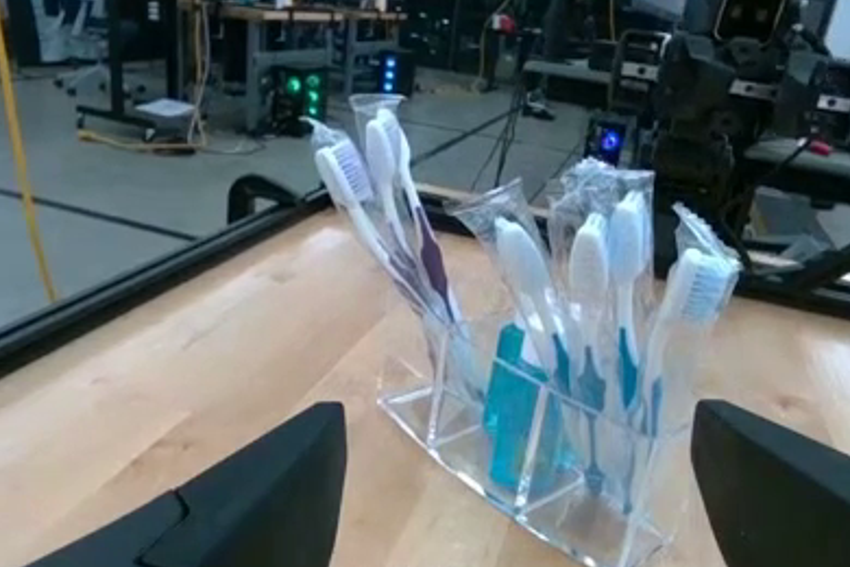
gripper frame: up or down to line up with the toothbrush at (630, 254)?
down
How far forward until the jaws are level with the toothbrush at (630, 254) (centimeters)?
18.3
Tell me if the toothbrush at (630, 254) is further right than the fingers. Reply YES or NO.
YES
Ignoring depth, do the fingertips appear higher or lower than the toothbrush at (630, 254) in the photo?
lower
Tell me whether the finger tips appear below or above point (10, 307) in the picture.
below
